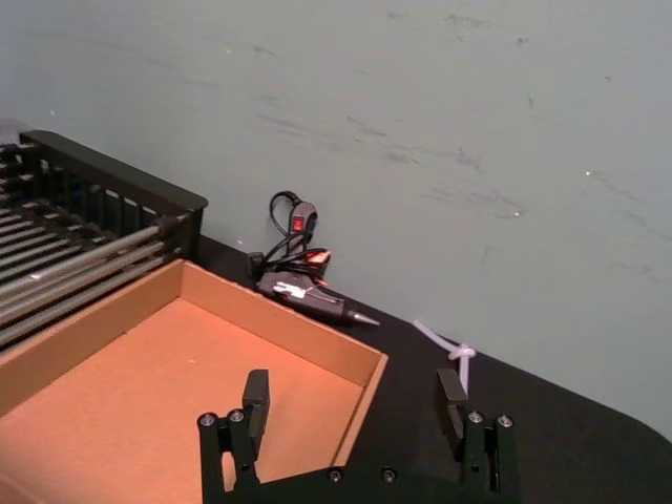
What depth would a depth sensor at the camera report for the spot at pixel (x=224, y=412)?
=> Approximately 11.4 in.
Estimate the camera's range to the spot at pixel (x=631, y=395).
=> Approximately 15.4 in.
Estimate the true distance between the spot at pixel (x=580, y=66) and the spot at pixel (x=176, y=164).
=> Approximately 16.2 in.
